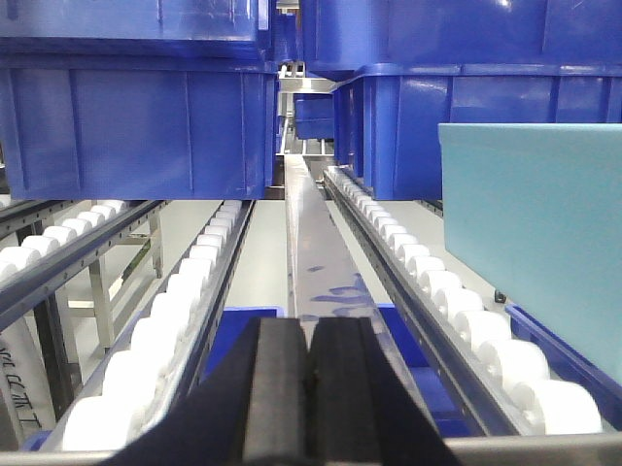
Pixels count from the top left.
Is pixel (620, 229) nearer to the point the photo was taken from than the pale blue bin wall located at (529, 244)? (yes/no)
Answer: Yes
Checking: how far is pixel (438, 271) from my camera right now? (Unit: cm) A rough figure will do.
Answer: 37 cm
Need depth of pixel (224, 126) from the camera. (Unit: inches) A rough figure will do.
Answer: 23 in
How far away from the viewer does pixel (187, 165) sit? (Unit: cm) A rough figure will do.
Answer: 59 cm
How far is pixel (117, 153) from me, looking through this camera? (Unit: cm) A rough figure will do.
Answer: 58 cm
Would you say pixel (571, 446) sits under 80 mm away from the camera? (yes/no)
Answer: No
